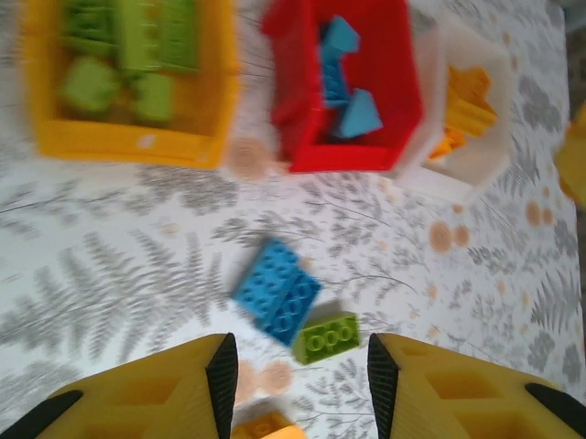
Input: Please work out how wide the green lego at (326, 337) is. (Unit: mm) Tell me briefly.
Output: Around 36 mm, I'd say.
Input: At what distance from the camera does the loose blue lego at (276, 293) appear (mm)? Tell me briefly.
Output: Close to 301 mm.
